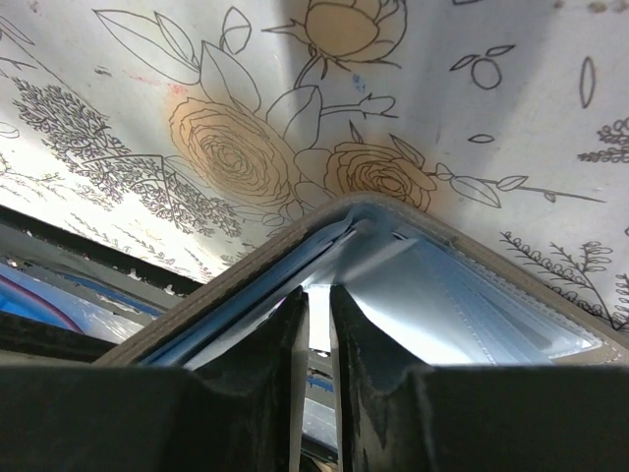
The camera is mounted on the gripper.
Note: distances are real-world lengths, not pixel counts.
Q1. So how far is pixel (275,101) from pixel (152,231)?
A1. 11.6 cm.

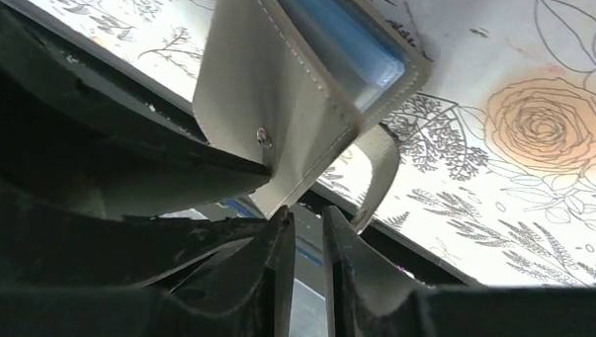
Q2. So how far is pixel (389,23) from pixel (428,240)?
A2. 12.1 cm.

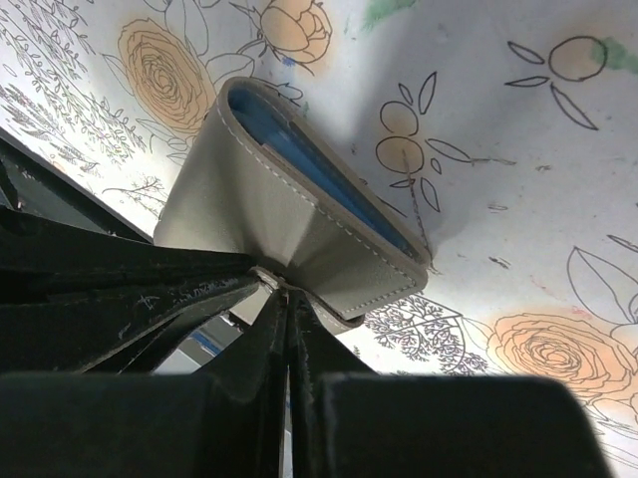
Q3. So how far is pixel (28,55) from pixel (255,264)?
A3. 13.0 cm.

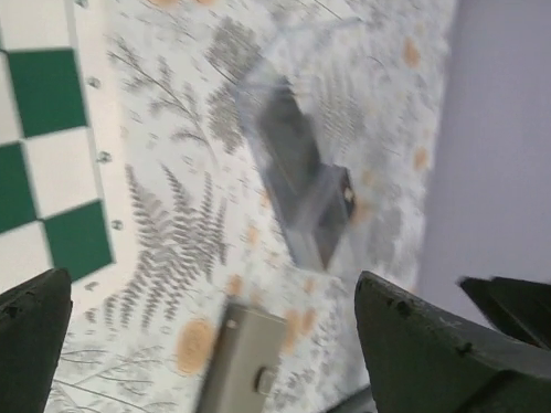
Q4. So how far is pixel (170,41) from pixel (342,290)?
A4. 37.8 cm.

